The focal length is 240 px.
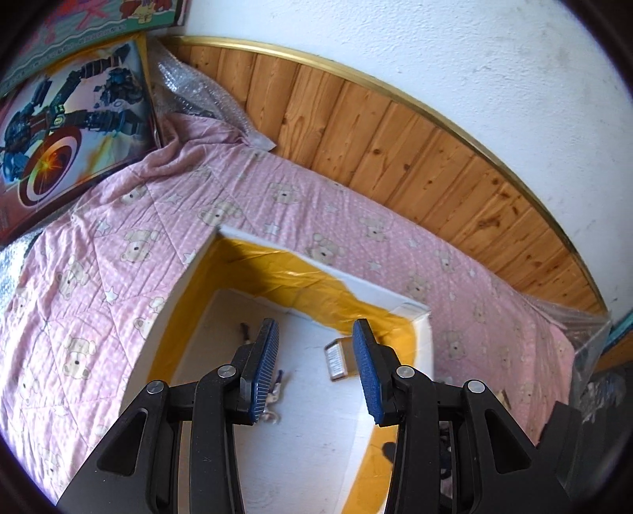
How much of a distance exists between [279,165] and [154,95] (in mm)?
317

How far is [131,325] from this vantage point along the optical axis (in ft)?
0.753

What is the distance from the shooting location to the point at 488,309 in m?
0.440

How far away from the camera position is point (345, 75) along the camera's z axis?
0.336 meters

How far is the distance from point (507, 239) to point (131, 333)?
72.9 cm

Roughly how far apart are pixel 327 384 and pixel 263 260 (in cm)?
16.6

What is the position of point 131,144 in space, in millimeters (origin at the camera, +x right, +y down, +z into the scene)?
(-327, -213, 312)

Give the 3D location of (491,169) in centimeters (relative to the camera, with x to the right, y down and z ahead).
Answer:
(34.7, -18.1, 35.7)

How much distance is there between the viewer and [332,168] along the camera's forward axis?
1.616 ft

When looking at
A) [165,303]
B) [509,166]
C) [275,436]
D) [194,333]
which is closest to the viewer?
[165,303]

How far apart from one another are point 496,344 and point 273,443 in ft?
1.553

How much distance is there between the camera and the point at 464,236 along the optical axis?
490 millimetres

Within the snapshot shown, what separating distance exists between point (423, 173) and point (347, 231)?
0.199 m

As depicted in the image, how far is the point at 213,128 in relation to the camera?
1.387ft

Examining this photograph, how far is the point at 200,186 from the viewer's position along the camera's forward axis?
374mm

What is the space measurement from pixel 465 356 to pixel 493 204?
31.7cm

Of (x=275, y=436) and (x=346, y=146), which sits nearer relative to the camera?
(x=275, y=436)

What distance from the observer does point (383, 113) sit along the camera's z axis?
36.9 centimetres

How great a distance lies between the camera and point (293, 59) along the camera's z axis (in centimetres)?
33.5

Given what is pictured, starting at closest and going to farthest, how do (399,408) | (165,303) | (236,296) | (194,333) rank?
(399,408) < (165,303) < (194,333) < (236,296)

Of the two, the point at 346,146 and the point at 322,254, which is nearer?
the point at 322,254

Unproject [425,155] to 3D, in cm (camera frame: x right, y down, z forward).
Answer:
(21.5, -20.3, 39.9)

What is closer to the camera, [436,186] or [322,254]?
[322,254]
